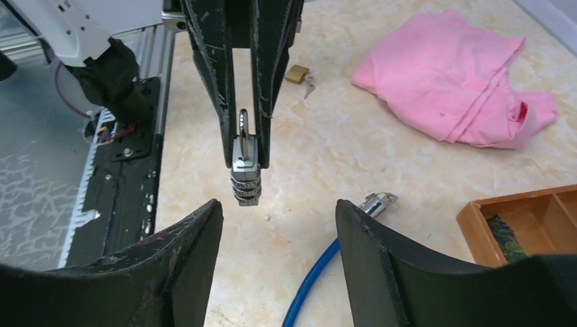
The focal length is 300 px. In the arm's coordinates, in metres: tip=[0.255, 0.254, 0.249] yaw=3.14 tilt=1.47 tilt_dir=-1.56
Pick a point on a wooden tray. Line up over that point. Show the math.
Wooden tray: pixel (537, 212)
Going straight down, the gripper lands at: (305, 294)
Offset right in the picture ~ 0.278 m
Offset up in the picture ~ 0.078 m
Picture right, in the arm's axes = (cos(yaw), sin(yaw)) = (cos(3.14), sin(3.14)) = (-1.000, 0.002)
Picture up, in the arm's axes = (-sin(yaw), cos(yaw)) = (-0.002, -1.000)
Move = offset right * picture right + offset up * picture up = 0.278 * (-1.000, 0.002) + 0.078 * (-0.002, -1.000) = (-0.278, -0.077) m
Goal = tip + move = (0.255, 0.254) + (-0.278, -0.077) = (-0.023, 0.177) m
Distance to move = sqrt((-0.278)**2 + (-0.077)**2) = 0.288 m
Lined up to begin with (within 0.02 m)? 0.288 >= 0.02, so no
